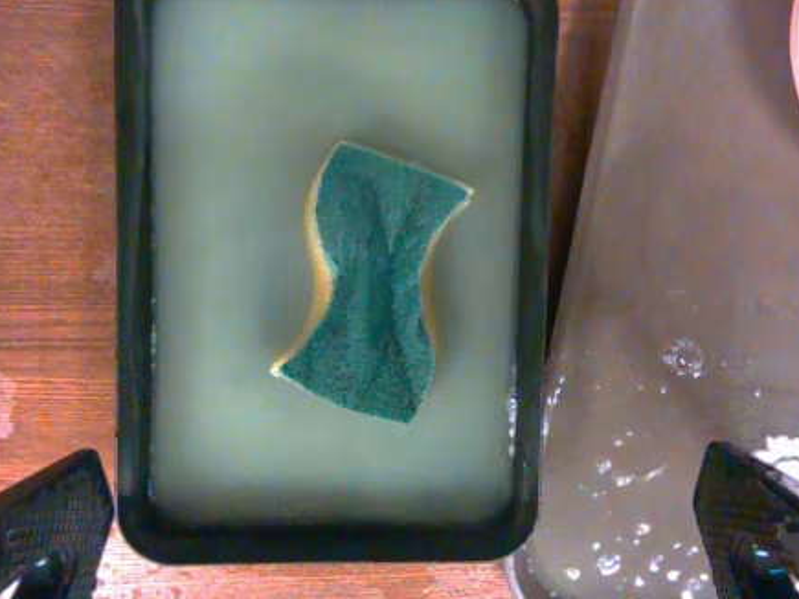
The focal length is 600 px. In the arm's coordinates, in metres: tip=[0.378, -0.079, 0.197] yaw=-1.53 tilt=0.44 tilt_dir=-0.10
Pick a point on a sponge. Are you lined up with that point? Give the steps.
Sponge: at (382, 204)
Spot straight below the gripper: (380, 333)
Error right in the picture ≈ 0.000 m
Error up in the picture ≈ 0.059 m
Picture right, in the arm's axes = (cos(yaw), sin(yaw)) = (cos(-1.53), sin(-1.53)) = (0.041, -0.999)
Picture up, in the arm's axes = (-sin(yaw), cos(yaw)) = (0.999, 0.041)
Move = error right * picture right + error up * picture up = 0.000 * (0.041, -0.999) + 0.059 * (0.999, 0.041) = (0.059, 0.002) m
New position = tip + move = (0.378, -0.079) + (0.059, 0.002) = (0.437, -0.077) m
Distance to move = sqrt(0.059^2 + 0.002^2) = 0.059 m
Lined up (within 0.02 m)? 0.059 >= 0.02, so no
